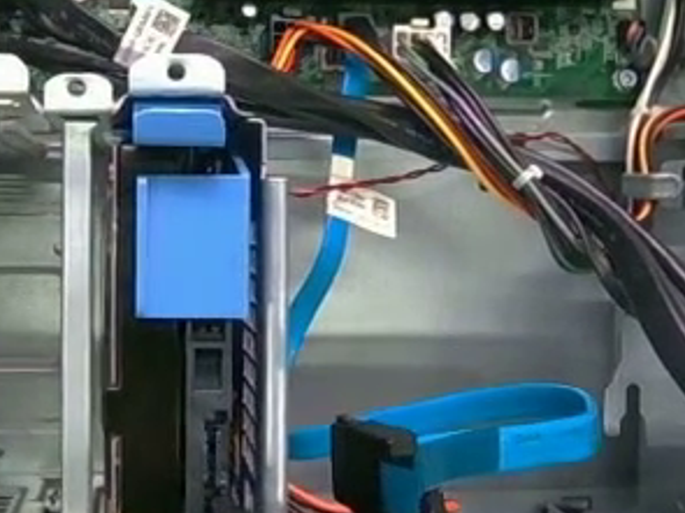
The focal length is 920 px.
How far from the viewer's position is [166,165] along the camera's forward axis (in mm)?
166

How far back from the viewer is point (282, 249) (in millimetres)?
182

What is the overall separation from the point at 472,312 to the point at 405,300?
0.083ft

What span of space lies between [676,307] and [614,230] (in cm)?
3.2

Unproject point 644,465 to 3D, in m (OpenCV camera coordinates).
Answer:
(0.103, 0.072, 0.346)

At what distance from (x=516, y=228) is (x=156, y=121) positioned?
0.700 ft

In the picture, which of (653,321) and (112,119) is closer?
(112,119)

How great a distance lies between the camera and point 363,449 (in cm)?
19.9

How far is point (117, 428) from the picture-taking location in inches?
6.69

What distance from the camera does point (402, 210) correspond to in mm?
341

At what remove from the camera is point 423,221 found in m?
0.343

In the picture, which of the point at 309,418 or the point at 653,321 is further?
the point at 309,418

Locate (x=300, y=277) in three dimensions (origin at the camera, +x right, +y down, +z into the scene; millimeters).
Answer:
(-16, 7, 334)

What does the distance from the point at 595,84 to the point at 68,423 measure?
0.236 meters

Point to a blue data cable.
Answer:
(460,437)

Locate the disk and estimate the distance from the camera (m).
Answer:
(191,242), 0.166 m

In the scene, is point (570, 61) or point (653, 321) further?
point (570, 61)

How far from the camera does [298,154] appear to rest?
0.278 m

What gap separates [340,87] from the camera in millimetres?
307
